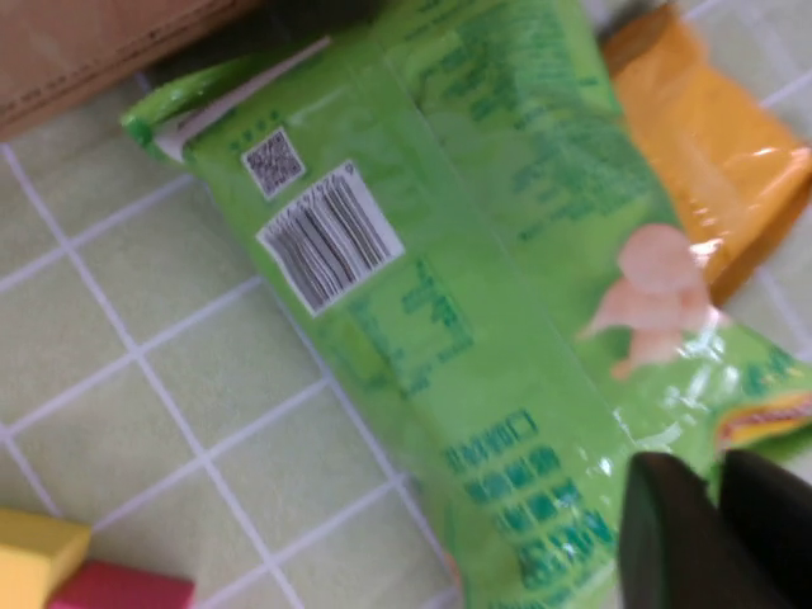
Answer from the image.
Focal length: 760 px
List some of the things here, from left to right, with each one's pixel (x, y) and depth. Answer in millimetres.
1. yellow block: [38, 555]; 209 mm
2. green plastic package: [454, 202]; 190 mm
3. orange plastic packet: [737, 180]; 242 mm

